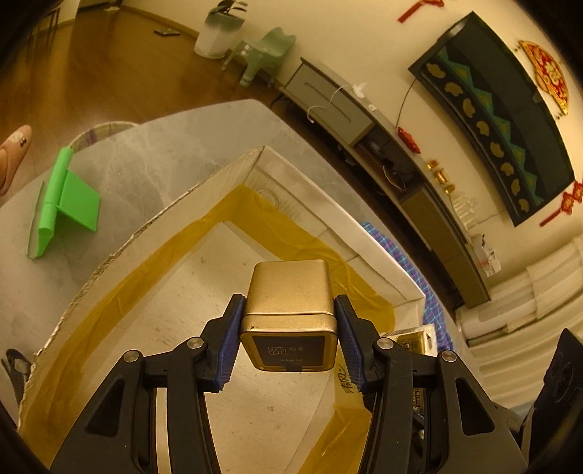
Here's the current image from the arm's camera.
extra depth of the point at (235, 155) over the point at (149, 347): 172 millimeters
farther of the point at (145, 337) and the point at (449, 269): The point at (449, 269)
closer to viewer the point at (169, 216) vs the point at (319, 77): The point at (169, 216)
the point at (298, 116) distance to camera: 1494 millimeters
